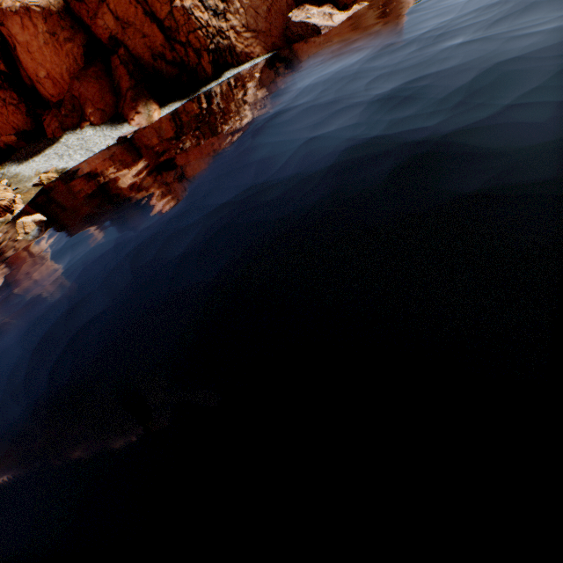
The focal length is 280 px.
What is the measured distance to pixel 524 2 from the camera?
17.1 meters

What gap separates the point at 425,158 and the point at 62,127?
4578cm

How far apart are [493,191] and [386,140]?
17.8 feet

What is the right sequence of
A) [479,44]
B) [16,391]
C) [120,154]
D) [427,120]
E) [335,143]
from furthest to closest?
[120,154], [479,44], [335,143], [427,120], [16,391]

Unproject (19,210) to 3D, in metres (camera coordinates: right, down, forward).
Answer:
(-25.36, -6.86, 27.28)

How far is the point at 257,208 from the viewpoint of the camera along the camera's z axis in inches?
476

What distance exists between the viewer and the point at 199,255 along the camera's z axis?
11234mm

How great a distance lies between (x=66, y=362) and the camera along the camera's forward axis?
9.70m

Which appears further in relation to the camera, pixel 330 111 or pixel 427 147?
pixel 330 111

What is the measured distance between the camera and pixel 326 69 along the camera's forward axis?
73.4 feet

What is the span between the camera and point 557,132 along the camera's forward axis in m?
8.74

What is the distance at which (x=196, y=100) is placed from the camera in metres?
32.8

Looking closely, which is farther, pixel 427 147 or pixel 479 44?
pixel 479 44

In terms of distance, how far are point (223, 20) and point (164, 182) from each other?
30.9 metres

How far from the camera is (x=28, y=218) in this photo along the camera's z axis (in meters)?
21.5

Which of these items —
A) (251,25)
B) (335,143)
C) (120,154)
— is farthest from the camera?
(251,25)

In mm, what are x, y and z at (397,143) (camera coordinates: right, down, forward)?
(4710, -5605, 11461)

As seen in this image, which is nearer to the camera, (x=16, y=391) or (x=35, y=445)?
(x=35, y=445)

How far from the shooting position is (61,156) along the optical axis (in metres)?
34.4

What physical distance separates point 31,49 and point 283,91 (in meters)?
37.1

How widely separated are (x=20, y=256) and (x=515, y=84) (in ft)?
92.7

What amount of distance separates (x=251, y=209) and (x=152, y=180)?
11020mm

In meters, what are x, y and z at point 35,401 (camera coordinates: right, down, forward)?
(-7.82, 3.82, 8.95)
